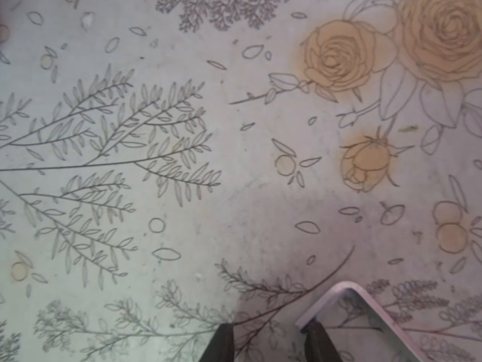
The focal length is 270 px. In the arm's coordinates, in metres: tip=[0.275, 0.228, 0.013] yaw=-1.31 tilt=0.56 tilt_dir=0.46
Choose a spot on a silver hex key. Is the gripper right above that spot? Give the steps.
Silver hex key: pixel (322, 302)
Where the gripper would land: (268, 333)
Error right in the image ≈ 0.021 m
Error up in the image ≈ 0.011 m
Image right, in the arm's axes = (cos(yaw), sin(yaw)) = (cos(-1.31), sin(-1.31)) = (0.258, -0.966)
Image up, in the arm's axes = (-sin(yaw), cos(yaw)) = (0.966, 0.258)
Move = error right × image right + error up × image up = 0.021 × (0.258, -0.966) + 0.011 × (0.966, 0.258) = (0.016, -0.017) m
Target = tip + move = (0.275, 0.228) + (0.016, -0.017) = (0.291, 0.211) m
Distance to move = √(0.016² + (-0.017)²) = 0.023 m
Lined up (within 0.02 m)? 0.023 ≥ 0.02, so no
